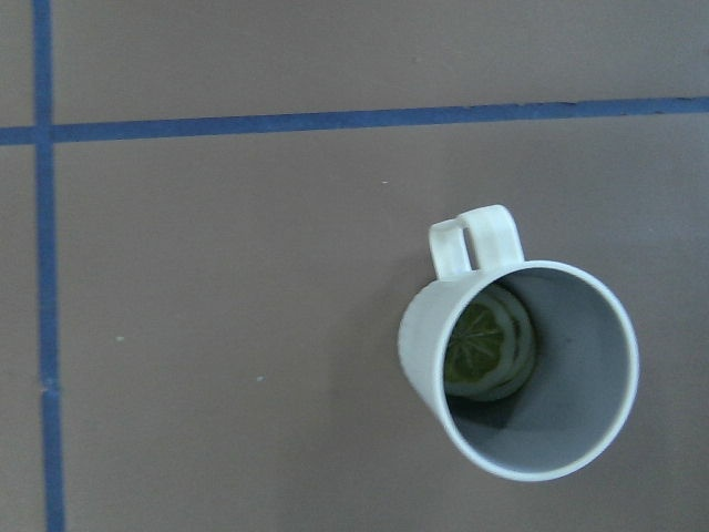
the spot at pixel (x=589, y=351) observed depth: 247 millimetres.
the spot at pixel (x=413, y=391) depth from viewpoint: 292 millimetres.
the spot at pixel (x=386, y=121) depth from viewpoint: 294 millimetres.
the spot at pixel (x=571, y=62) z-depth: 305 millimetres.
